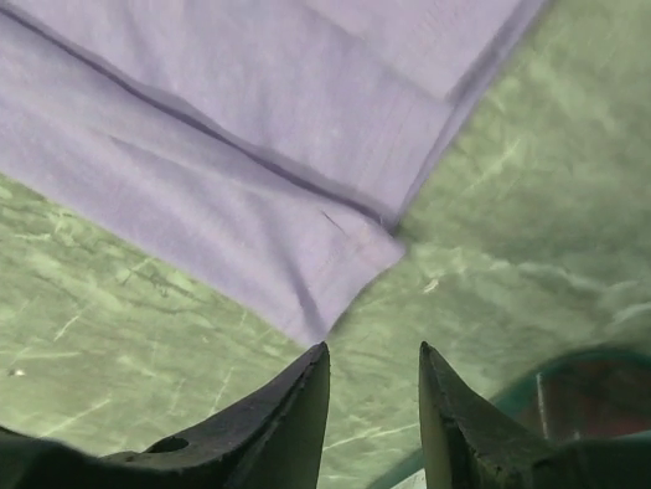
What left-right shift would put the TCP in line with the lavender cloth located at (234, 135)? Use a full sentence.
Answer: I need to move sideways to line up with the lavender cloth located at (234, 135), and the move is 5.5 centimeters left.
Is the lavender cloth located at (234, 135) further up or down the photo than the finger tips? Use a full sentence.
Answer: The lavender cloth located at (234, 135) is further up in the photo.
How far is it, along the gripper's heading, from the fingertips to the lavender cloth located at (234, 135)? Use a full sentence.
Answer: Along the tool axis, the lavender cloth located at (234, 135) sits beyond the tool tip by 8.6 centimeters.
